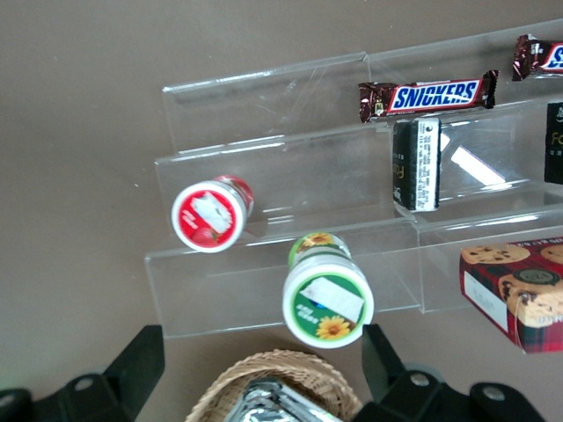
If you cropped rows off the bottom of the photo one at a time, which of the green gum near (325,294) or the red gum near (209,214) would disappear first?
the green gum

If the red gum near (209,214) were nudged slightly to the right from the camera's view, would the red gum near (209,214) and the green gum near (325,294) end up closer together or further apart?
closer together

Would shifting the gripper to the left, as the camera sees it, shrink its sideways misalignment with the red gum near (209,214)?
yes

